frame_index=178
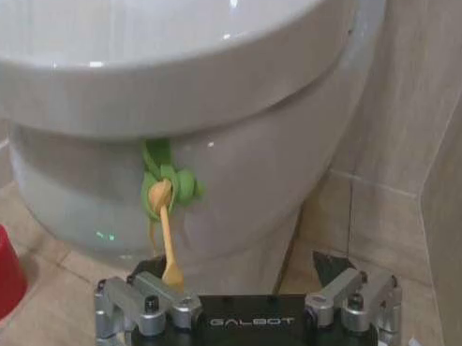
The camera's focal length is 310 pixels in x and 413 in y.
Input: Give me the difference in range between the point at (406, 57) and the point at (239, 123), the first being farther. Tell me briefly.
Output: Roughly 51.6 cm.
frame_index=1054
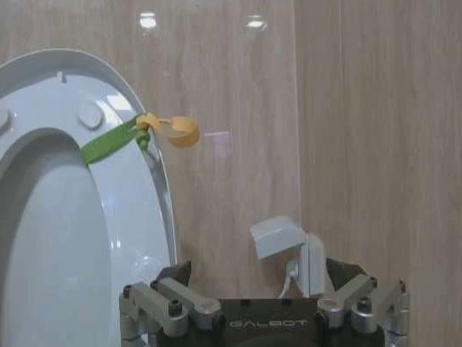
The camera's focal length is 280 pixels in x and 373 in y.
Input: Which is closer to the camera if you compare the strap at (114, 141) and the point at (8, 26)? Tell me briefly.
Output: Should be the strap at (114, 141).
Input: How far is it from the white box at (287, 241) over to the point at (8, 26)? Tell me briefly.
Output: ~76.6 cm
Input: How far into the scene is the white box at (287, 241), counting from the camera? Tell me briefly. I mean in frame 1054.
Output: Estimated at 64.8 cm.
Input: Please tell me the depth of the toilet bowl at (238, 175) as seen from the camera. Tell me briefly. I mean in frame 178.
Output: About 24.1 cm from the camera.
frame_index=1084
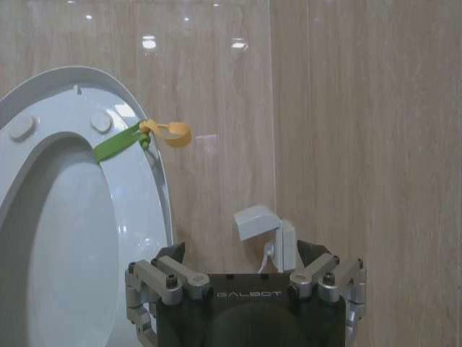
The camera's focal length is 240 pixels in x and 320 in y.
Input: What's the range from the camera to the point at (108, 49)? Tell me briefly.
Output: The point at (108, 49) sits about 69.7 cm away.
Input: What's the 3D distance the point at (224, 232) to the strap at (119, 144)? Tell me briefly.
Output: I'd say 42.8 cm.
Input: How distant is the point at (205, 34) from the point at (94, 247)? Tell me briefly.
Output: That's roughly 55.7 cm.
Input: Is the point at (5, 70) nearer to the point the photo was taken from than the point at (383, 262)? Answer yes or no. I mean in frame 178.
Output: yes
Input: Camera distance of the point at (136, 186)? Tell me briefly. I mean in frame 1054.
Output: I'd estimate 42.1 cm.
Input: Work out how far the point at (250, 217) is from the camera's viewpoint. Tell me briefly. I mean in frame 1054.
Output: I'd estimate 77.1 cm.
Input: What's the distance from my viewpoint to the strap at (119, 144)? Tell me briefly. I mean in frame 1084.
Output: 42.5 cm, roughly.
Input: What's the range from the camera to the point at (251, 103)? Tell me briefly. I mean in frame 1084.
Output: It's 77.1 cm away.
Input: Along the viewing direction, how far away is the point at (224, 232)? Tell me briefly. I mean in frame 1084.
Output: 77.2 cm.
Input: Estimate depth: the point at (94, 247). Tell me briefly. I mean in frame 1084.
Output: It's roughly 43.9 cm from the lens.
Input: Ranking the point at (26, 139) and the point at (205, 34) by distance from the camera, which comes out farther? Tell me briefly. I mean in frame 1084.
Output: The point at (205, 34), it's more distant.
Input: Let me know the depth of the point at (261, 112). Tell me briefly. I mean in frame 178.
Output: Roughly 23.4 cm from the viewpoint.
